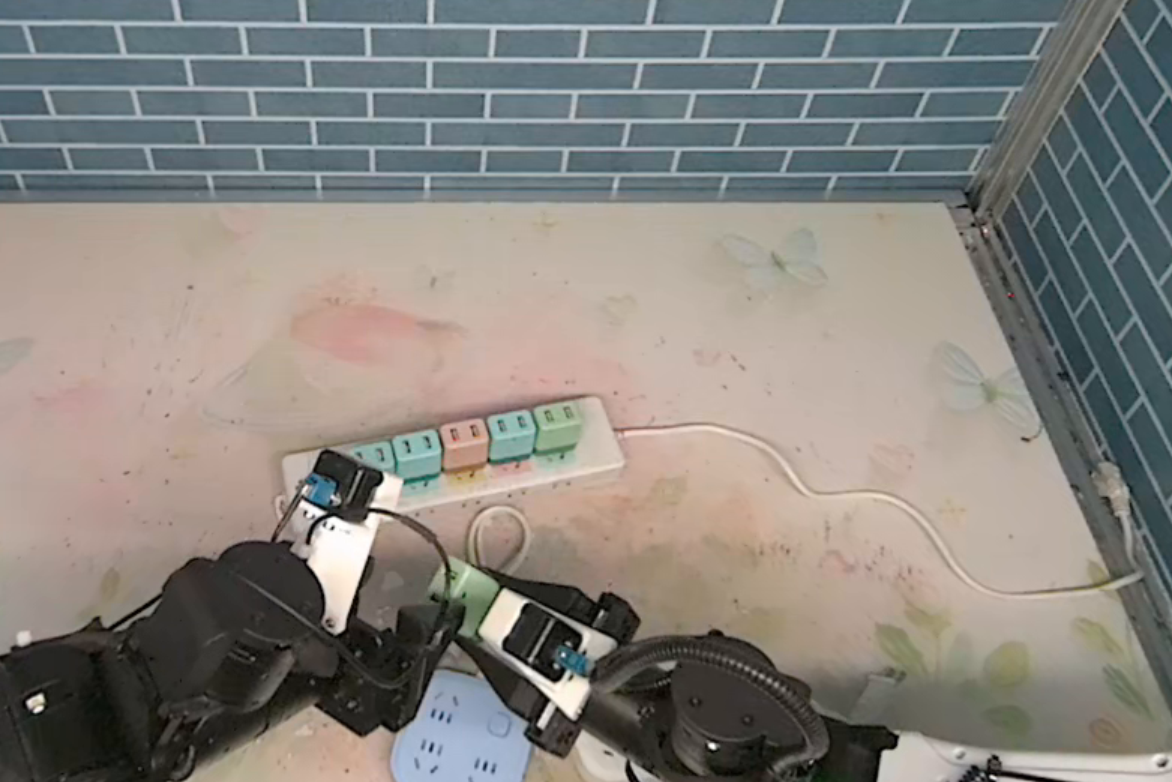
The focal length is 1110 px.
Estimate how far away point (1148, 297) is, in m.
1.008
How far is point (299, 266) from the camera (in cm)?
117.6
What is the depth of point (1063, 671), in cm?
90.7
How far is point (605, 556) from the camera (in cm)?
96.6
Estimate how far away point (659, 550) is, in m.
0.967
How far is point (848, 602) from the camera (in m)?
0.939
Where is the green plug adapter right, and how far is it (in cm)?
(557, 428), 96.6 cm
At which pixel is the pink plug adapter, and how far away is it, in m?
(464, 445), 0.950 m
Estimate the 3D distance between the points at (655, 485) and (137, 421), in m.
0.489
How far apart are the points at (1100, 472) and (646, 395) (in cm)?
43.7
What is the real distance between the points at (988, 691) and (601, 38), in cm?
67.6
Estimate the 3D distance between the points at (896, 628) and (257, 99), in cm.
79.1
